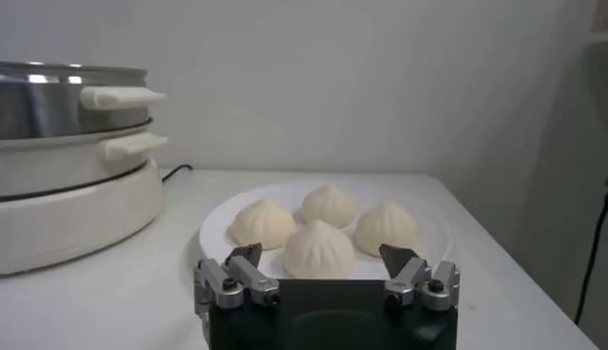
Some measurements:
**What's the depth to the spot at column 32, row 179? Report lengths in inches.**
Somewhere near 13in.

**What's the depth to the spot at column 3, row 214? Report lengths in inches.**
Somewhere near 12in.

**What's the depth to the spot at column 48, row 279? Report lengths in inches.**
Somewhere near 13in.

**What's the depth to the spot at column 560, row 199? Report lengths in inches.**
Somewhere near 25in.

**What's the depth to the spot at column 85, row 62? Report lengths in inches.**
Somewhere near 24in.

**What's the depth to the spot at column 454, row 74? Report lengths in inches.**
Somewhere near 23in.

